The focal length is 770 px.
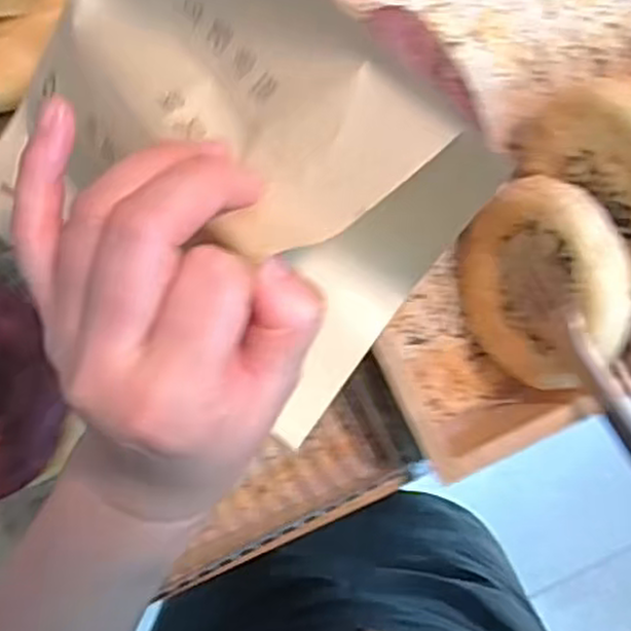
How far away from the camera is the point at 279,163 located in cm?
24.2

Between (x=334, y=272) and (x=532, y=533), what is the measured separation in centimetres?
130.5

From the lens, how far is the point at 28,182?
22.5 centimetres

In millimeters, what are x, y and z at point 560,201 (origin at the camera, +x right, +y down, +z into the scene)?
(133, -61, 405)

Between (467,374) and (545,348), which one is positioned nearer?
(545,348)

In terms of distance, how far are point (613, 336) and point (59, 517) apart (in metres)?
0.287

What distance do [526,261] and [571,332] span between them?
0.052 m

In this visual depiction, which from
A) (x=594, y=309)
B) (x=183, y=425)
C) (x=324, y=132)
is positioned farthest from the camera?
(x=594, y=309)

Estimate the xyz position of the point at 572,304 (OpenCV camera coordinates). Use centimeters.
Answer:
(13.7, -0.6, 39.8)

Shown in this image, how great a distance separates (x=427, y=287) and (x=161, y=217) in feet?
1.045

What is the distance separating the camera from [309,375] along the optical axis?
0.976ft

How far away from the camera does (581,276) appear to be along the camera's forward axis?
1.287 feet

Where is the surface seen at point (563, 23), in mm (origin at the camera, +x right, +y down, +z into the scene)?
(162, -191, 489)

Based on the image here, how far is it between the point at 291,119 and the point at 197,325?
78 millimetres

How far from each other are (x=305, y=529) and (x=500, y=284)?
7.43 inches

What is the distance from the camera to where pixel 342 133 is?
23.6 cm

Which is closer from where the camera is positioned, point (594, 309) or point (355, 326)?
point (355, 326)

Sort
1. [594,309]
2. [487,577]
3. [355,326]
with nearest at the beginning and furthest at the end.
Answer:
[355,326]
[594,309]
[487,577]

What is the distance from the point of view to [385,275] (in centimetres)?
29.8

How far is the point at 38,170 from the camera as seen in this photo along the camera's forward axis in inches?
8.85

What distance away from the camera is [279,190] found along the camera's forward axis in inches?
9.42

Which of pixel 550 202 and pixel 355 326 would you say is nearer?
pixel 355 326

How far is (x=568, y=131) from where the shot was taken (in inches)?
17.15
